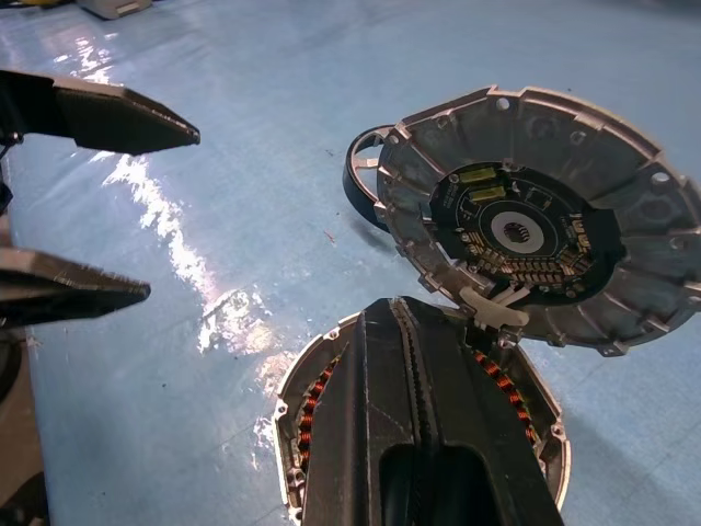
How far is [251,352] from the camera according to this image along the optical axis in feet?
0.71

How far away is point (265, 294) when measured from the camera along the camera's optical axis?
24.0 centimetres

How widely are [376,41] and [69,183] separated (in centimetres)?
33.4

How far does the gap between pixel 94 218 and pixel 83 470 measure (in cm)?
18.6

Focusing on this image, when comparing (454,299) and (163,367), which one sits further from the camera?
(163,367)

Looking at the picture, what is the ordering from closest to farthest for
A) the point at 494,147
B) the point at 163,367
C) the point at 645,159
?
1. the point at 645,159
2. the point at 494,147
3. the point at 163,367

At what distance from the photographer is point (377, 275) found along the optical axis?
0.790 feet

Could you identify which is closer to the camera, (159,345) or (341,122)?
(159,345)

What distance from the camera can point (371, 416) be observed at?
0.06 meters

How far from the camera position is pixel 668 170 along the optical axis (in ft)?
0.28

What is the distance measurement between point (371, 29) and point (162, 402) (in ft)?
1.49

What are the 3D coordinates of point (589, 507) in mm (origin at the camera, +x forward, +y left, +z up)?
(156, -89, -90)

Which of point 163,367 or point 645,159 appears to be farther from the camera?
point 163,367

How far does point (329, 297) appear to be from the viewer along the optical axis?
23.4 cm

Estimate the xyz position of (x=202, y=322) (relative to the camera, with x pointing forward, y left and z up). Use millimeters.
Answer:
(231, 77, -32)

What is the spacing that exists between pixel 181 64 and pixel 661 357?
1.693 feet

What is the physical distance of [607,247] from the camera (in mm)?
111

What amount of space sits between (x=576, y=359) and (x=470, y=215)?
0.347 ft

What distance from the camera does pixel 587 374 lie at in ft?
0.62

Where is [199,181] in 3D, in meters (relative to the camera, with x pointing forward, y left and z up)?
(0.322, 0.109, 0.061)

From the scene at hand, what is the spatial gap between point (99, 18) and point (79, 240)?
0.55 m

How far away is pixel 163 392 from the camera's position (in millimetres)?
205

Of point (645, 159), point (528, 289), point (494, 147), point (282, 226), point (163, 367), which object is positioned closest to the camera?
point (645, 159)
